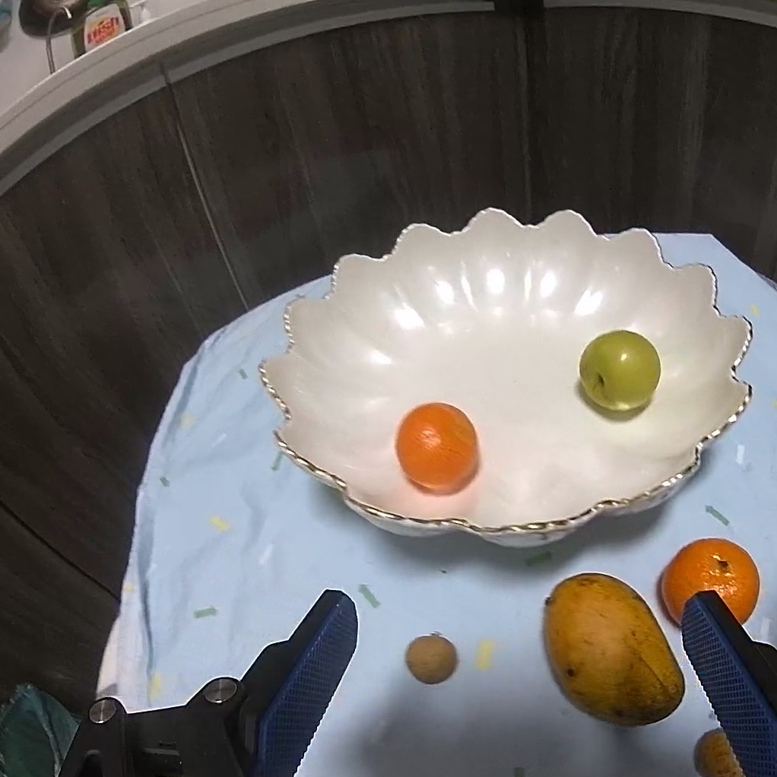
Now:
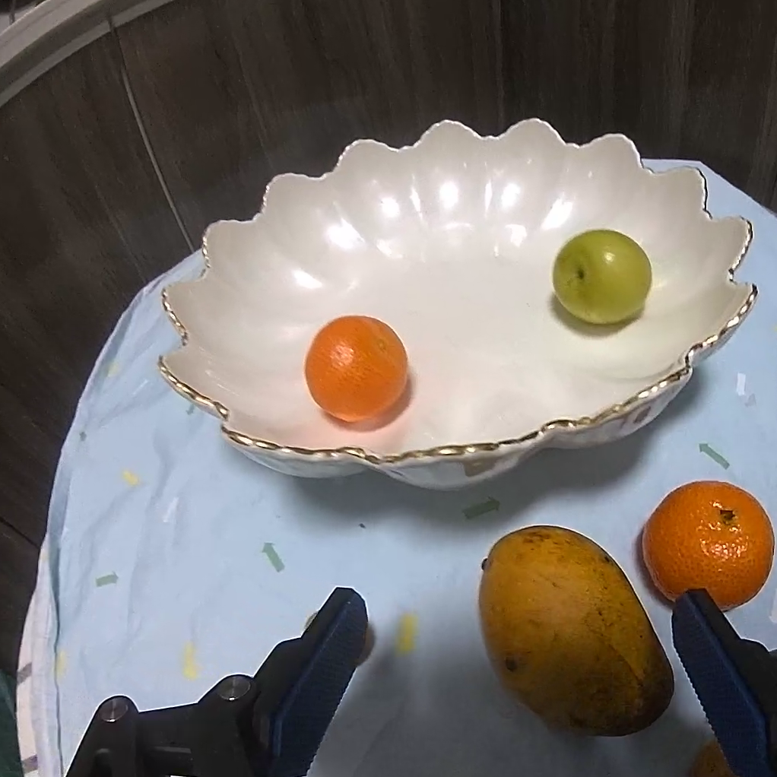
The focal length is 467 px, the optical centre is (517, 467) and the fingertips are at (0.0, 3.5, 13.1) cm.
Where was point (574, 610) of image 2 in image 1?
[615, 633]
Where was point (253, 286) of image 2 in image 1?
[334, 362]
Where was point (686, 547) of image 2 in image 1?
[693, 587]
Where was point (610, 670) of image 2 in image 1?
[640, 675]
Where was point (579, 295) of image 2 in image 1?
[601, 394]
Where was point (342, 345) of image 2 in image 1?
[429, 430]
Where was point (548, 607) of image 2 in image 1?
[597, 630]
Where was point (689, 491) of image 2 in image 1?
[696, 546]
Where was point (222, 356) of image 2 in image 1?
[321, 429]
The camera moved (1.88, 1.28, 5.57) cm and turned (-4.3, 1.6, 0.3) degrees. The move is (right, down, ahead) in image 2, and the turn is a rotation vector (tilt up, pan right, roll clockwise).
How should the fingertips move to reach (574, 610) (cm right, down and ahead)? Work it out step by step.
In image 1: (615, 633)
Lens distortion: too large to triangulate
Depth by eye: about 12.6 cm
Right of the camera: about 1.6 cm
Down from the camera: about 4.0 cm
Offset = (right, down, depth) - fingertips = (1.6, 4.0, 12.6) - (0.0, 3.5, 13.1) = (1.6, 0.5, -0.5) cm
Would closing now pinch that exact spot? yes
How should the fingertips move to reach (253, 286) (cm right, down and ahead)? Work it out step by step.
In image 1: (334, 362)
Lens distortion: too large to triangulate
Depth by eye: about 21.9 cm
Right of the camera: about -15.0 cm
Down from the camera: about -10.3 cm
Offset = (right, down, depth) - fingertips = (-15.0, -10.3, 21.9) - (0.0, 3.5, 13.1) = (-15.0, -13.8, 8.8) cm
Would closing now pinch that exact spot? no
